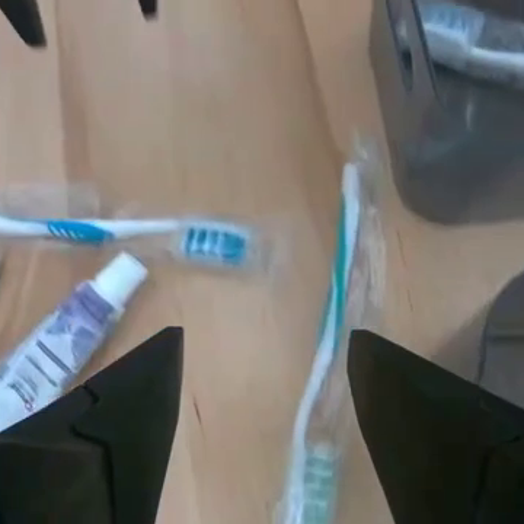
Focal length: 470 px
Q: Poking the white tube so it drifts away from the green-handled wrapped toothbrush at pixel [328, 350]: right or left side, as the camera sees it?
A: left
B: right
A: B
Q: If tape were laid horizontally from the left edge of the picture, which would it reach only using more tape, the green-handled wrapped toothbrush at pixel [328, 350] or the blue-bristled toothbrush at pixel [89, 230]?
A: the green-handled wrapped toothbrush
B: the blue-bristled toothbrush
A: A
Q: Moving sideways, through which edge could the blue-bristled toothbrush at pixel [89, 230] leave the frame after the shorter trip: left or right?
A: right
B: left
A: B
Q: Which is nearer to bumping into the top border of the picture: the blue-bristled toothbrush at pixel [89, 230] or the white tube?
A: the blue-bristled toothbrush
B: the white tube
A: A
